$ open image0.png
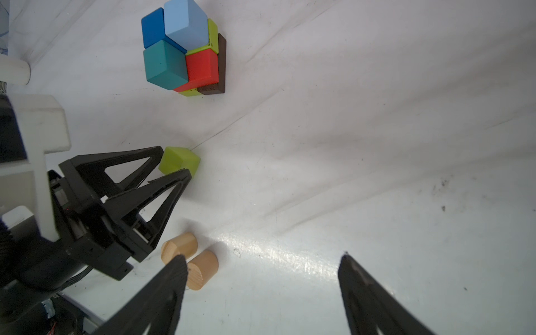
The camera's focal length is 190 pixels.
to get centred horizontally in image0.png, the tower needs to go right.
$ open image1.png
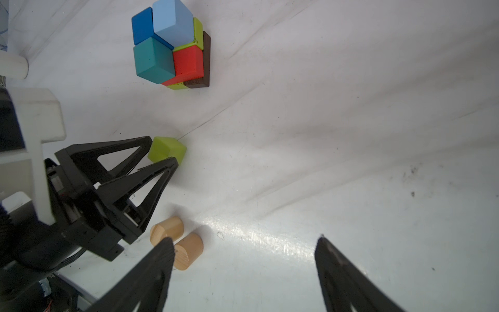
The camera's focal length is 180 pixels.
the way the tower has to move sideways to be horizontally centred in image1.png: right.
